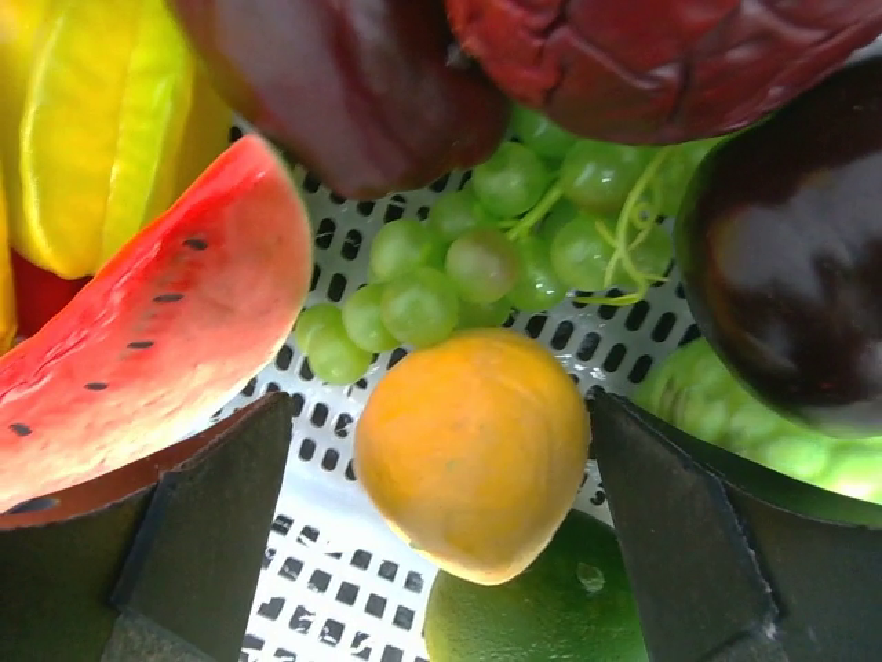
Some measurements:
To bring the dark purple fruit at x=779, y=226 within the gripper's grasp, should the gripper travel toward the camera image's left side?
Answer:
no
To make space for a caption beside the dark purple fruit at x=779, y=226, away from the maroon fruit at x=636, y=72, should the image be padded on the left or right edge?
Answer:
right
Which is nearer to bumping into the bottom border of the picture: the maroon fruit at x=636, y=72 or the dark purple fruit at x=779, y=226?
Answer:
the dark purple fruit
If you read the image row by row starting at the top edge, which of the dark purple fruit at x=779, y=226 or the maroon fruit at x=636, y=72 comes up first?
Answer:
the maroon fruit
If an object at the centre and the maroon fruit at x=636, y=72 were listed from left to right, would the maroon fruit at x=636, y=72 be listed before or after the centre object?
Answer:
after
